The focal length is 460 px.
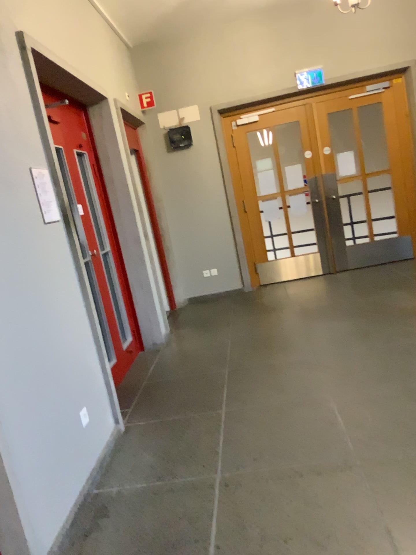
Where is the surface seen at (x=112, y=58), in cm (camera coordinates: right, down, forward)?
(-99, -223, 481)

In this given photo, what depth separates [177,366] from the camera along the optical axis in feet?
13.1

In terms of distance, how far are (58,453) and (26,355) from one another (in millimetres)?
500

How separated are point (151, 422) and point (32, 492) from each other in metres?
1.23

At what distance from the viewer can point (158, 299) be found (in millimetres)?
4668

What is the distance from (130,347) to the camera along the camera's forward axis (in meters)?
4.25

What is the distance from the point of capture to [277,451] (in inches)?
95.4

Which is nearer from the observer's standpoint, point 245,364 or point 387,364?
point 387,364

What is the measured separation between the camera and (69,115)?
366 cm

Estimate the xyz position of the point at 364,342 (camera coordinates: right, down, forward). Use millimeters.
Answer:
(1252, 566, 3654)

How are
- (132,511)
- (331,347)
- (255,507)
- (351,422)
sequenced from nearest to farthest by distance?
(255,507), (132,511), (351,422), (331,347)

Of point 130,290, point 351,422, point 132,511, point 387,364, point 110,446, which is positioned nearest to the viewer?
point 132,511

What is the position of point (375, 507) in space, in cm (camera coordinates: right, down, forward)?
(69, 97, 189)

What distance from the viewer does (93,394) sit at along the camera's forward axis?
2.66m

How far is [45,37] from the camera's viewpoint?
2.97 metres

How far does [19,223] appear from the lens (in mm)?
2195

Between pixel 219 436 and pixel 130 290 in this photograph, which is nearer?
pixel 219 436

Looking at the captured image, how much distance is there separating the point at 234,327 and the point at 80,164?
7.28ft

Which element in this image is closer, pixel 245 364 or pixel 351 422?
pixel 351 422

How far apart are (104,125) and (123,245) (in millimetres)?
1092

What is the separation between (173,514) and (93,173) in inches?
114

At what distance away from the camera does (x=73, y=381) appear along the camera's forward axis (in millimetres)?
2426

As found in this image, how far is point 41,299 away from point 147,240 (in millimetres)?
2382
